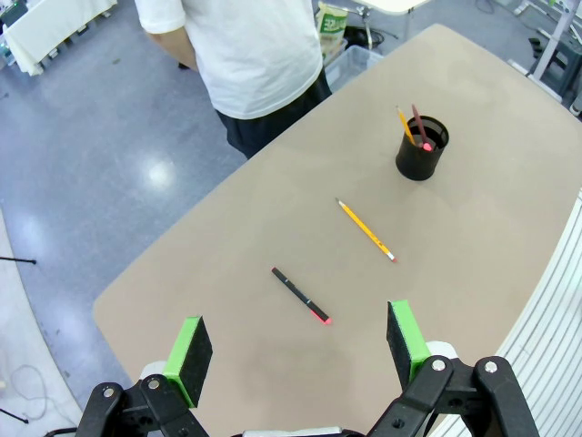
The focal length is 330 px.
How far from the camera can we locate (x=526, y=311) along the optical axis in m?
0.61

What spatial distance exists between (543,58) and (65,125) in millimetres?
3735

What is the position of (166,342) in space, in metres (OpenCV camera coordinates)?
(-0.227, 0.212, 0.536)

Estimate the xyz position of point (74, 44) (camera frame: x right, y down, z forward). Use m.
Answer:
(-2.442, -2.003, 2.693)

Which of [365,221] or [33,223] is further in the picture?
[33,223]

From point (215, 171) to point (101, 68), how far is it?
5.850ft

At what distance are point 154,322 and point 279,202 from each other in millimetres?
327

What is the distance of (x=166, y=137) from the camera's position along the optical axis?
1.93 m

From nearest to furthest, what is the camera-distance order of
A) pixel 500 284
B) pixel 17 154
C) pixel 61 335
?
pixel 500 284 < pixel 61 335 < pixel 17 154

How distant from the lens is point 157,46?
235.8 cm

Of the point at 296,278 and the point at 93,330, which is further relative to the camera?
the point at 93,330

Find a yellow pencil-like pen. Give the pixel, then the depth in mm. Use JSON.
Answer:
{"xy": [365, 229], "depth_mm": 584}

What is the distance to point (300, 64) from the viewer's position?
787 mm

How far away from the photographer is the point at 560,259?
64.0cm

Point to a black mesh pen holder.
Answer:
(422,153)

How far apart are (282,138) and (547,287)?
724 mm

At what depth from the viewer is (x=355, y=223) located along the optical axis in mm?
594

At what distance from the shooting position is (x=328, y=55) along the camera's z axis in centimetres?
180.5

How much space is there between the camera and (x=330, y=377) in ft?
1.62
